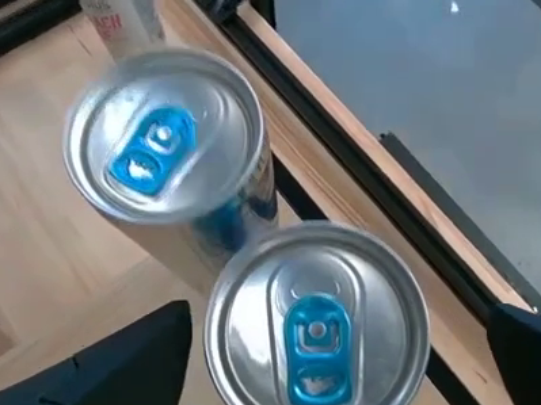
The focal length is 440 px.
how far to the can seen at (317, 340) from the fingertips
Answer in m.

0.013 m

